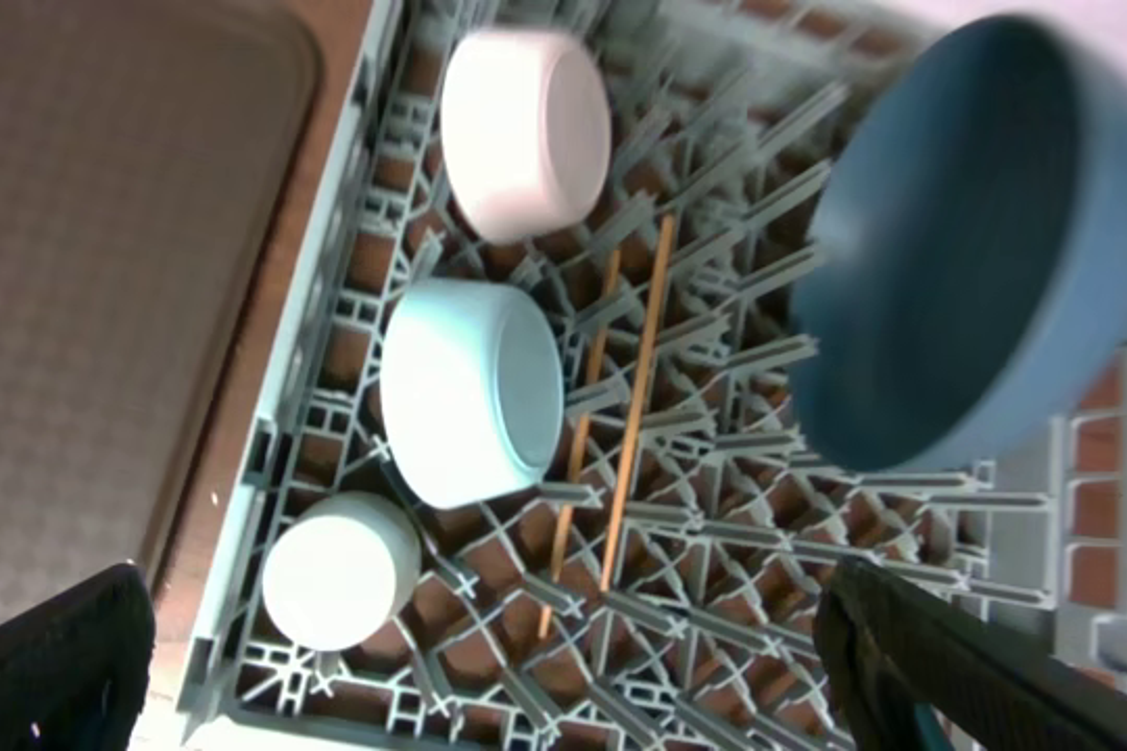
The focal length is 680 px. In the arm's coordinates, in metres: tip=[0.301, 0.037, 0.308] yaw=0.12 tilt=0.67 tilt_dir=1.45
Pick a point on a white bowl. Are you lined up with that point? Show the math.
White bowl: pixel (472, 376)
Spot straight below the gripper: (385, 552)
Error right in the image ≈ 0.033 m
Error up in the image ≈ 0.077 m
Image right, in the arm's axes = (cos(yaw), sin(yaw)) = (cos(0.12), sin(0.12)) = (0.993, 0.120)
Image up, in the arm's axes = (-sin(yaw), cos(yaw)) = (-0.120, 0.993)
Move = error right × image right + error up × image up = 0.033 × (0.993, 0.120) + 0.077 × (-0.120, 0.993) = (0.024, 0.080) m
Goal = tip + move = (0.301, 0.037) + (0.024, 0.080) = (0.325, 0.117) m
Length of the move = √(0.024² + 0.080²) = 0.084 m
Lined up (within 0.02 m)? 0.084 ≥ 0.02, so no
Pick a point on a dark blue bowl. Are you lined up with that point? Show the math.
Dark blue bowl: pixel (969, 303)
Spot straight below the gripper: (385, 552)
Error right in the image ≈ 0.264 m
Error up in the image ≈ 0.115 m
Image right, in the arm's axes = (cos(yaw), sin(yaw)) = (cos(0.12), sin(0.12)) = (0.993, 0.120)
Image up, in the arm's axes = (-sin(yaw), cos(yaw)) = (-0.120, 0.993)
Move = error right × image right + error up × image up = 0.264 × (0.993, 0.120) + 0.115 × (-0.120, 0.993) = (0.248, 0.146) m
Goal = tip + move = (0.301, 0.037) + (0.248, 0.146) = (0.549, 0.183) m
Length of the move = √(0.248² + 0.146²) = 0.288 m
Lined up (within 0.02 m)? 0.288 ≥ 0.02, so no
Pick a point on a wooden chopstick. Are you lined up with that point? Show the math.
Wooden chopstick: pixel (612, 263)
Spot straight below the gripper: (385, 552)
Error right in the image ≈ 0.140 m
Error up in the image ≈ 0.175 m
Image right, in the arm's axes = (cos(yaw), sin(yaw)) = (cos(0.12), sin(0.12)) = (0.993, 0.120)
Image up, in the arm's axes = (-sin(yaw), cos(yaw)) = (-0.120, 0.993)
Move = error right × image right + error up × image up = 0.140 × (0.993, 0.120) + 0.175 × (-0.120, 0.993) = (0.118, 0.191) m
Goal = tip + move = (0.301, 0.037) + (0.118, 0.191) = (0.419, 0.228) m
Length of the move = √(0.118² + 0.191²) = 0.225 m
Lined up (within 0.02 m)? 0.225 ≥ 0.02, so no
